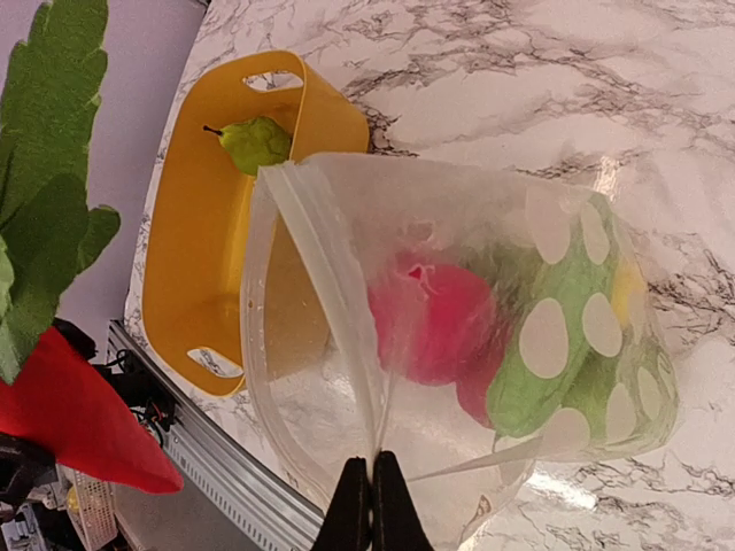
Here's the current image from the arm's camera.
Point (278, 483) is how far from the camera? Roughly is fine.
427mm
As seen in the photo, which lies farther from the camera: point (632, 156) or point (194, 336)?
point (194, 336)
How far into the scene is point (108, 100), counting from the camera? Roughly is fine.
605mm
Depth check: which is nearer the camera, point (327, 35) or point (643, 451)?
point (643, 451)
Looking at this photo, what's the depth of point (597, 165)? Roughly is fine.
261mm
